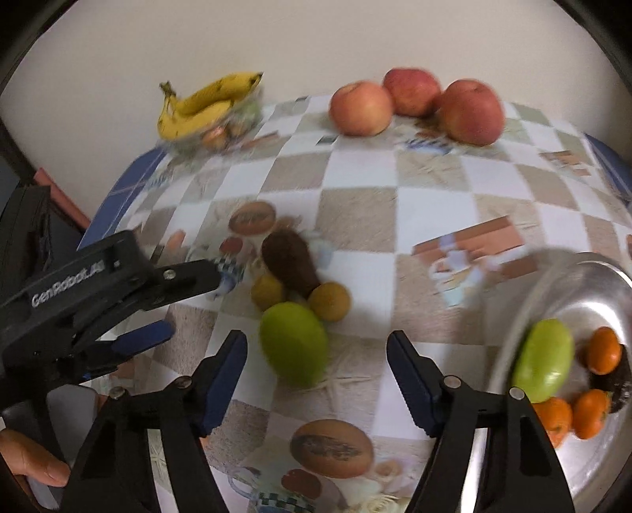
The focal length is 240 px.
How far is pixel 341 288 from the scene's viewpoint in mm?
146

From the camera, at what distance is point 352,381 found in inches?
5.36

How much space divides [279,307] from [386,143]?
0.665ft

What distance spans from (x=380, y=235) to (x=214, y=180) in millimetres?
222

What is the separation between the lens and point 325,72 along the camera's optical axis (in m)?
0.291

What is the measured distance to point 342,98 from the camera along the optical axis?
0.206 metres

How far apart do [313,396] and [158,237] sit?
26.3 centimetres

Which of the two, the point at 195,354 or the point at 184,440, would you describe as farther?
the point at 195,354

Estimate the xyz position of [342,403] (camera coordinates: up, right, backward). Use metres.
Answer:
(-0.080, 0.017, -0.131)

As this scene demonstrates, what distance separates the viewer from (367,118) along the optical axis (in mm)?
210

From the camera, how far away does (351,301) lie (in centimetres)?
16.0

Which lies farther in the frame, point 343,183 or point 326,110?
point 326,110

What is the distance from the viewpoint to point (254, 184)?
24.3 centimetres

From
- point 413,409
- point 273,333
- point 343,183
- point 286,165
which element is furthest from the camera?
point 286,165

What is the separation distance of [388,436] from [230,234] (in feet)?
0.691

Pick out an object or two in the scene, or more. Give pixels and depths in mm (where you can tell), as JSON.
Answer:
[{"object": "loose green fruit", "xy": [294, 341], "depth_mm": 125}, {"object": "steel bowl", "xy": [604, 284]}, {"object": "worktop", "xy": [356, 209], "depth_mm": 190}, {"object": "dark brown wrinkled fruit", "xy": [290, 262], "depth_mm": 159}]

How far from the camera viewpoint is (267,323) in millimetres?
133

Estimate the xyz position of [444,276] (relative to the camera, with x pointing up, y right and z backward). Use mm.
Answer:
(-3, 88, -148)
